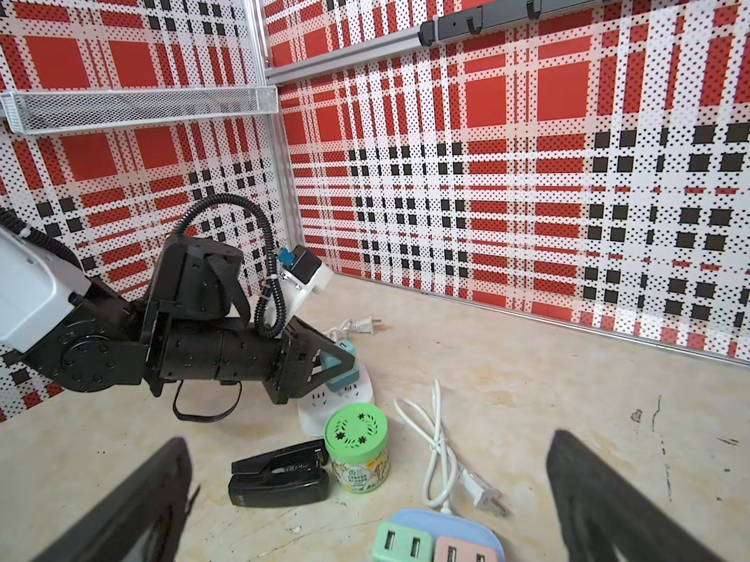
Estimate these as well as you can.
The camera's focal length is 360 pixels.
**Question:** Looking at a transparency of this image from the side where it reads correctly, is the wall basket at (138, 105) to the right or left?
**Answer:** Left.

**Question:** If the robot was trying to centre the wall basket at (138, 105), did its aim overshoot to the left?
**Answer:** No.

